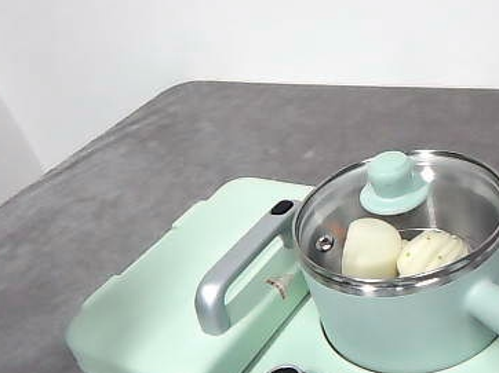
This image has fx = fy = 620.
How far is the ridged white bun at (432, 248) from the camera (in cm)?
43.1
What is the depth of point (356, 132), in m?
0.857
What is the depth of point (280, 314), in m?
0.507
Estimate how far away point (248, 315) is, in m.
0.485
